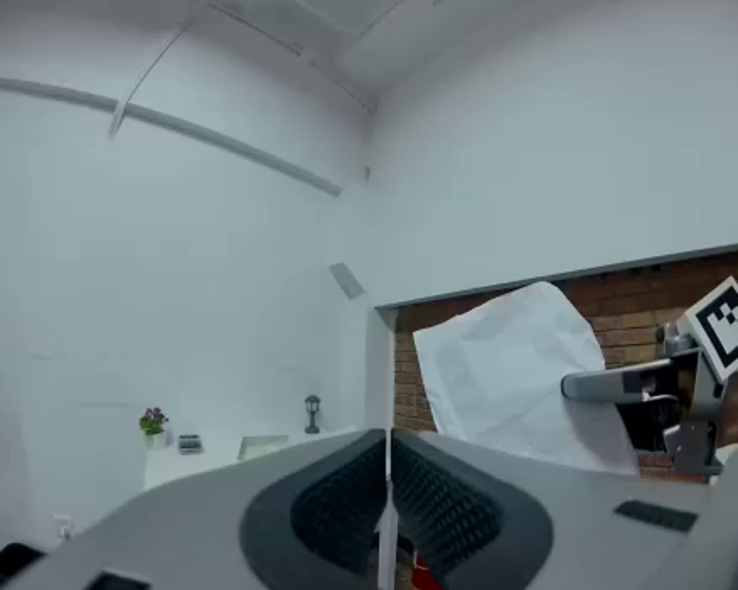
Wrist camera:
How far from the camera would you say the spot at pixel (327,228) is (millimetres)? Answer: 1502
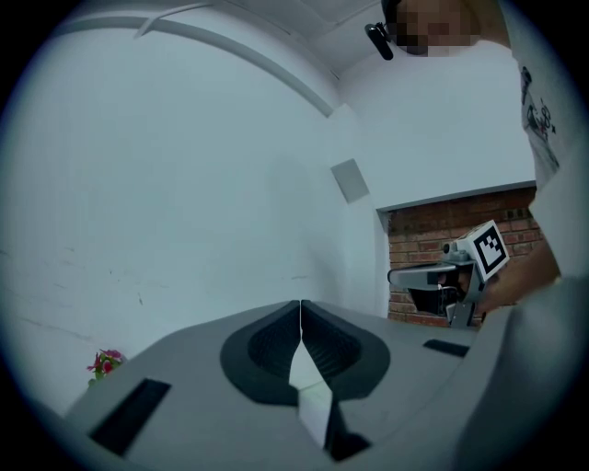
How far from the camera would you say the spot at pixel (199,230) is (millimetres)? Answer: 308
